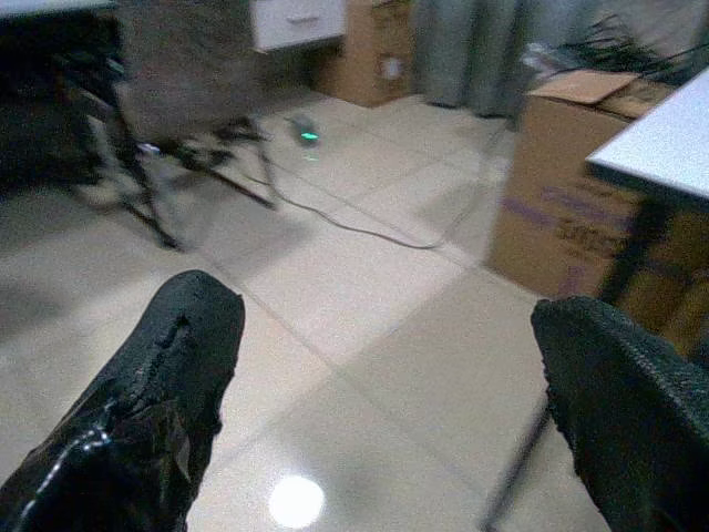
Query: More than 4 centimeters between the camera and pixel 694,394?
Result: Yes
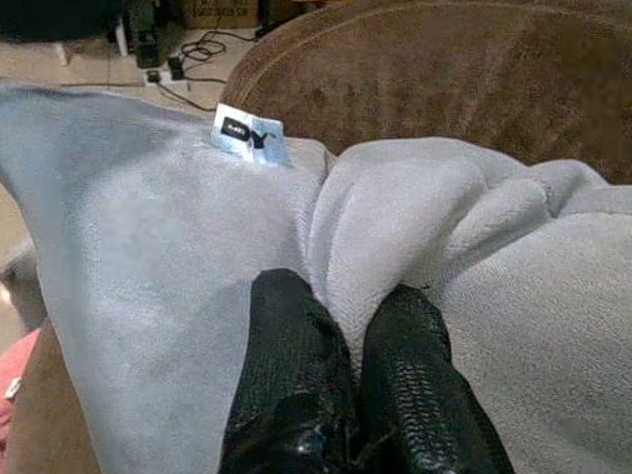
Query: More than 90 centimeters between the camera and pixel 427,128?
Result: No
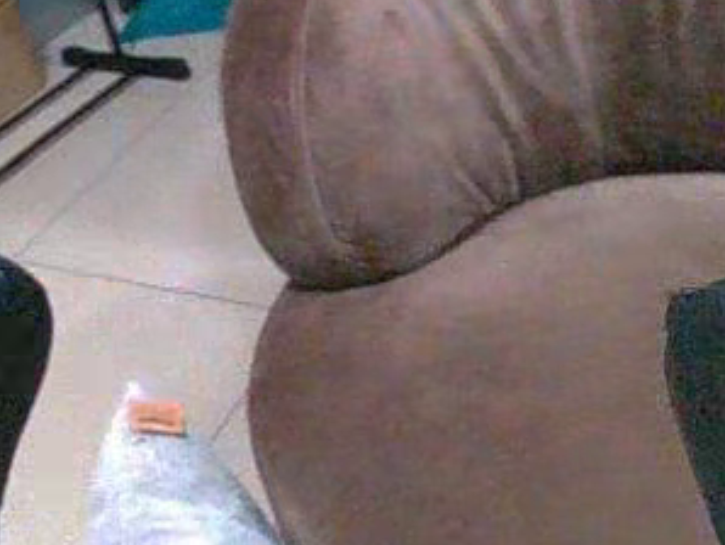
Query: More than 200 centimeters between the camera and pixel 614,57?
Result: No
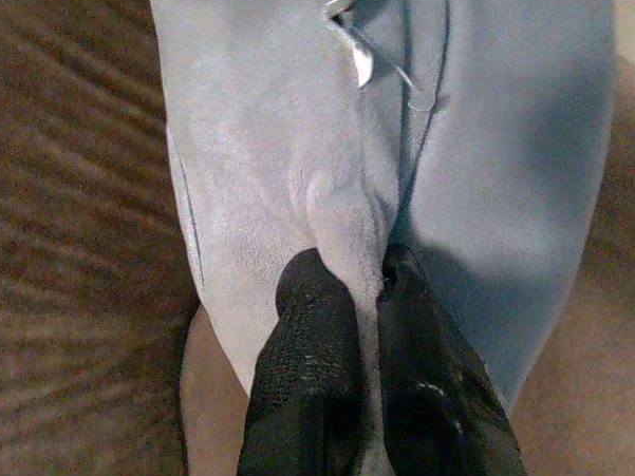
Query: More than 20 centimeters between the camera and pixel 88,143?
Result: Yes
